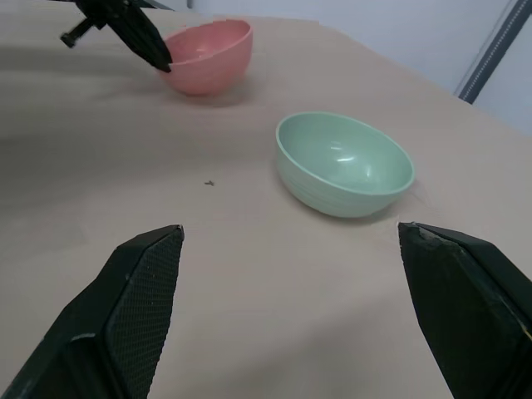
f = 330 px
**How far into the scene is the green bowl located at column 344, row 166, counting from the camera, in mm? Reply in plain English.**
The green bowl located at column 344, row 166 is at a depth of 336 mm.

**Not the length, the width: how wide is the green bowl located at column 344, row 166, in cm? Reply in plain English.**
From the image, the width of the green bowl located at column 344, row 166 is estimated at 11.3 cm.

